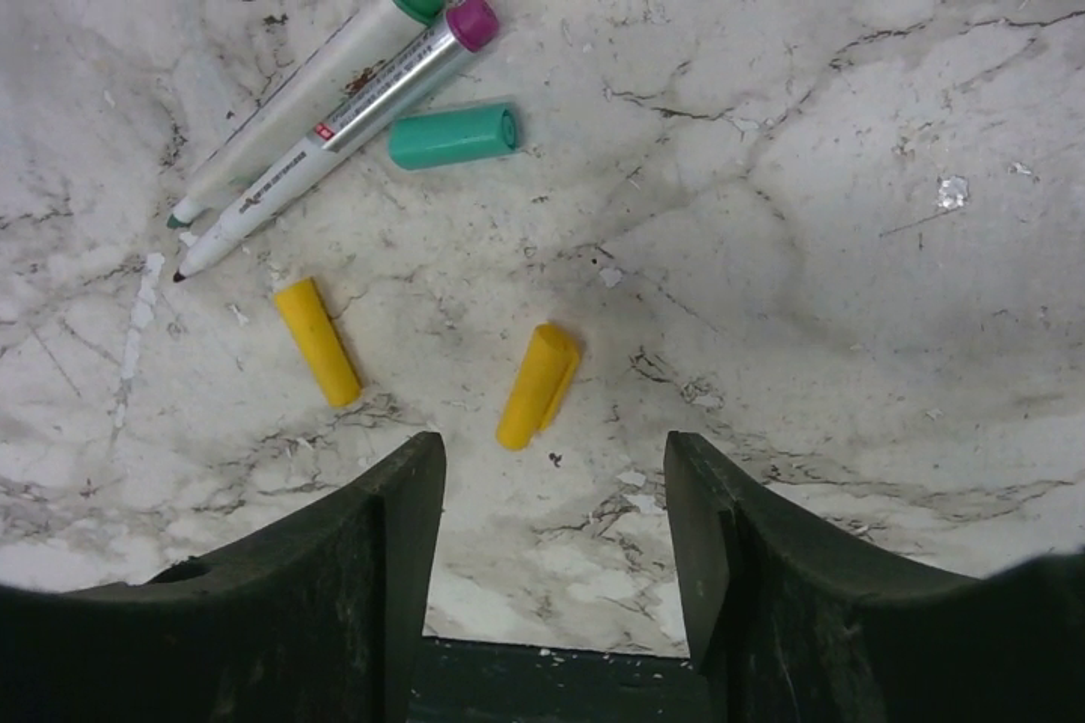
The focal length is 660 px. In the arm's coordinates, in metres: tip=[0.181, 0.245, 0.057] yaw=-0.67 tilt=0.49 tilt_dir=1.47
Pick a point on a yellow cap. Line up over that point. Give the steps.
Yellow cap: at (300, 305)
Where the gripper would land: (604, 360)
Gap right in the picture ≈ -0.090 m
Gap up in the picture ≈ 0.013 m
Picture right, in the arm's axes = (cos(yaw), sin(yaw)) = (cos(-0.67), sin(-0.67)) = (0.784, -0.621)
Picture up, in the arm's axes = (-sin(yaw), cos(yaw)) = (0.621, 0.784)
Move = gap right × picture right + gap up × picture up = -0.090 × (0.784, -0.621) + 0.013 × (0.621, 0.784) = (-0.062, 0.066) m
Goal = tip + move = (0.181, 0.245) + (-0.062, 0.066) = (0.119, 0.311) m
Distance to move = √((-0.062)² + 0.066²) = 0.091 m
Lined up before the move (within 0.02 m)? 0.091 ≥ 0.02, so no
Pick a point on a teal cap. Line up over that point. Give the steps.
Teal cap: at (451, 136)
Where the gripper would land: (604, 360)
Gap right in the picture ≈ -0.036 m
Gap up in the picture ≈ 0.062 m
Picture right, in the arm's axes = (cos(yaw), sin(yaw)) = (cos(-0.67), sin(-0.67)) = (0.784, -0.621)
Picture up, in the arm's axes = (-sin(yaw), cos(yaw)) = (0.621, 0.784)
Move = gap right × picture right + gap up × picture up = -0.036 × (0.784, -0.621) + 0.062 × (0.621, 0.784) = (0.010, 0.071) m
Goal = tip + move = (0.181, 0.245) + (0.010, 0.071) = (0.191, 0.316) m
Distance to move = √(0.010² + 0.071²) = 0.072 m
Lined up before the move (within 0.02 m)? 0.072 ≥ 0.02, so no
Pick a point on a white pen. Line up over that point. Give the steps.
White pen: at (446, 45)
Where the gripper would land: (604, 360)
Gap right in the picture ≈ -0.035 m
Gap up in the picture ≈ 0.082 m
Picture right, in the arm's axes = (cos(yaw), sin(yaw)) = (cos(-0.67), sin(-0.67)) = (0.784, -0.621)
Picture up, in the arm's axes = (-sin(yaw), cos(yaw)) = (0.621, 0.784)
Move = gap right × picture right + gap up × picture up = -0.035 × (0.784, -0.621) + 0.082 × (0.621, 0.784) = (0.023, 0.086) m
Goal = tip + move = (0.181, 0.245) + (0.023, 0.086) = (0.204, 0.331) m
Distance to move = √(0.023² + 0.086²) = 0.089 m
Lined up before the move (within 0.02 m)? 0.089 ≥ 0.02, so no
